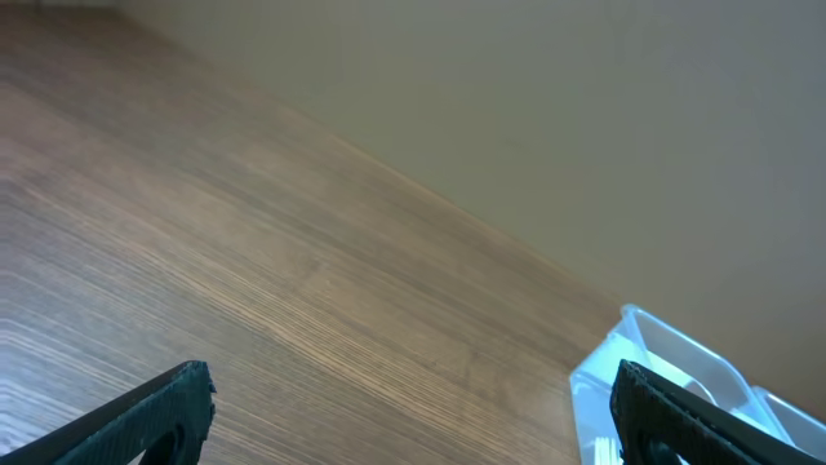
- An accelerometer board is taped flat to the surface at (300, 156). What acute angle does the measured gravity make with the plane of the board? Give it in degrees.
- 90 deg
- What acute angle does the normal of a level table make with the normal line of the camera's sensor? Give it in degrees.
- 61 deg
